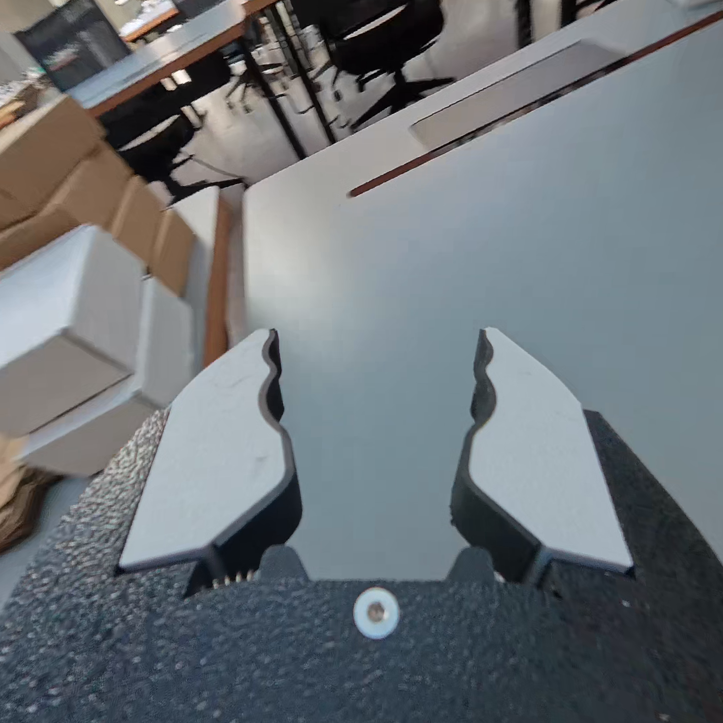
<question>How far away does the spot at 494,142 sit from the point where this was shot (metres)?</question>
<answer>~0.419 metres</answer>
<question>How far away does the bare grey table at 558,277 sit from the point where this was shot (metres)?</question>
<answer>~0.282 metres</answer>
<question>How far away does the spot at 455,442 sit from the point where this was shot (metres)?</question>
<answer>~0.242 metres</answer>
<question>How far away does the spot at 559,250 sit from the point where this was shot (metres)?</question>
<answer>~0.297 metres</answer>
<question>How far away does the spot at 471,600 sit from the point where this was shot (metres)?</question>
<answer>~0.050 metres</answer>
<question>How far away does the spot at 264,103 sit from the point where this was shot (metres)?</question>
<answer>~3.370 metres</answer>
